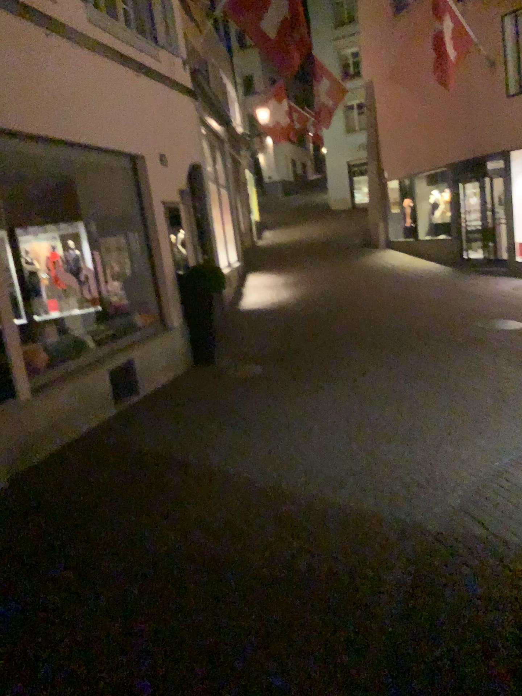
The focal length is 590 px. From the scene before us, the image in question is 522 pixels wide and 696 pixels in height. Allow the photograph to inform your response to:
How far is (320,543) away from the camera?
3.22 m

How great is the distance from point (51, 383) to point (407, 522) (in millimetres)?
3073

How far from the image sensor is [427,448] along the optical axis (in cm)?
467

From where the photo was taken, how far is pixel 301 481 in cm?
411

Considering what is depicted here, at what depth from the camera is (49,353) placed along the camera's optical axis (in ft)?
16.2

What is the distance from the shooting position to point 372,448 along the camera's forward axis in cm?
468

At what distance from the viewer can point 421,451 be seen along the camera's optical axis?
4.62 m

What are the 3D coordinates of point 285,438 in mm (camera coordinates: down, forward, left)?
(821, 4930, -217)

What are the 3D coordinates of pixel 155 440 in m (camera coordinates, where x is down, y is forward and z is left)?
(0.84, 4.93, 0.88)

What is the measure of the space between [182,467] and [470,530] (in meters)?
2.09

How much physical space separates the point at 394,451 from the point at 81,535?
95.7 inches

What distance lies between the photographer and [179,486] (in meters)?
4.09

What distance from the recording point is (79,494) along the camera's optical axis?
4.03m

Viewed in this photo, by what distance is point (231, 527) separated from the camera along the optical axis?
347 cm

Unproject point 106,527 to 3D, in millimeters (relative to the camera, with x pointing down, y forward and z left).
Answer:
(1132, 3539, 930)
